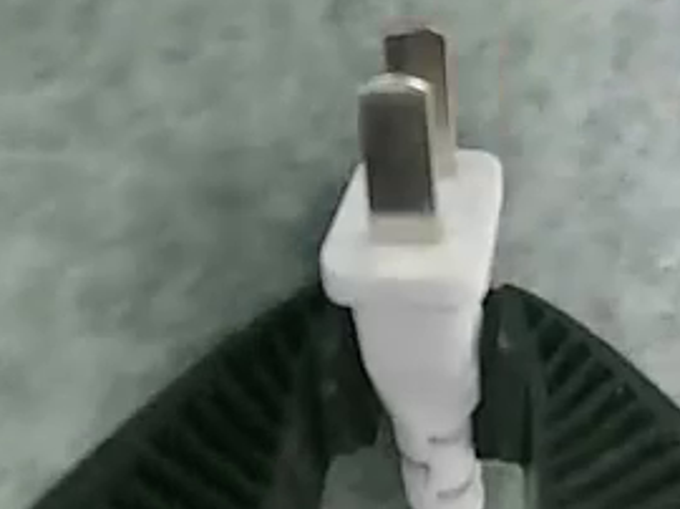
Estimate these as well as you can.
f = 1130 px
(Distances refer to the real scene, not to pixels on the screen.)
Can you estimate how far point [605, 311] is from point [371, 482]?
roughly 1.5 in
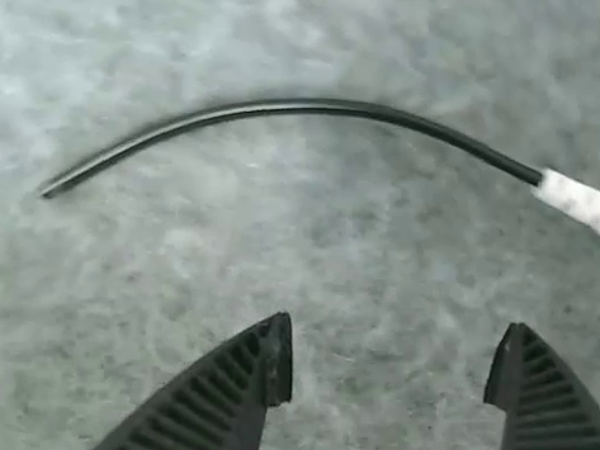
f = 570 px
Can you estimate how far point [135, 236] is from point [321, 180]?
roughly 2.0 in
